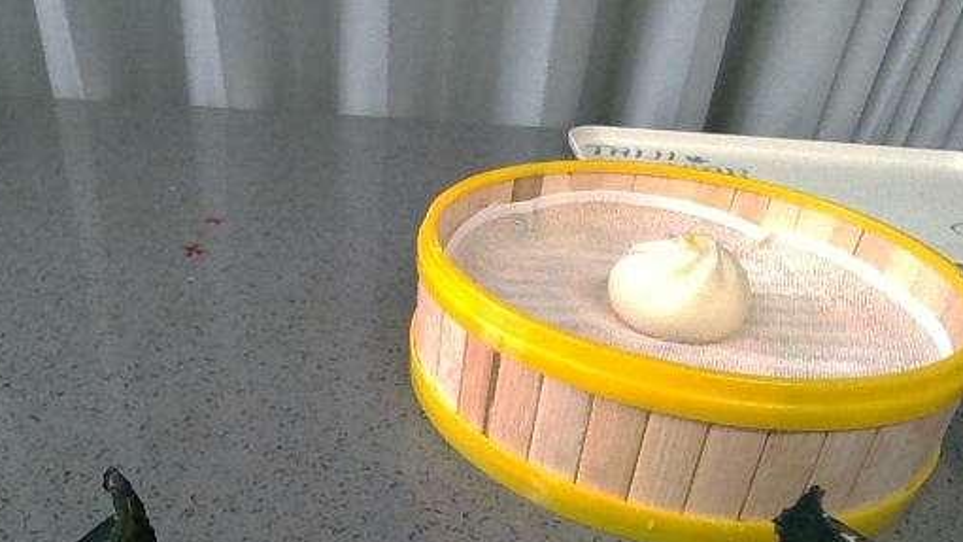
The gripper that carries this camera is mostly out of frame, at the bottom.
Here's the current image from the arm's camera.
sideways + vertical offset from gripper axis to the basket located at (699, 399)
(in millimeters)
right by 80; down by 46

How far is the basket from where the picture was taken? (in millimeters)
218

